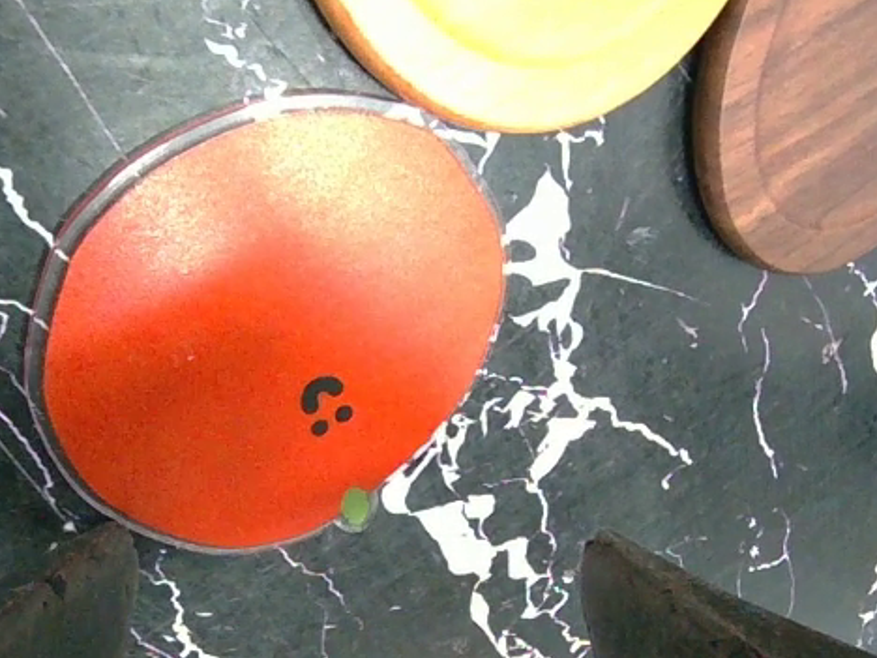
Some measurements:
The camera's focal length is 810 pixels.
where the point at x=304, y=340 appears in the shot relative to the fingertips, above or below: above
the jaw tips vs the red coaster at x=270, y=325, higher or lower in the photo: lower
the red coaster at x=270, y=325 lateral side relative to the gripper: left
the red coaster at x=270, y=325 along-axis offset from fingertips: 0.7 in
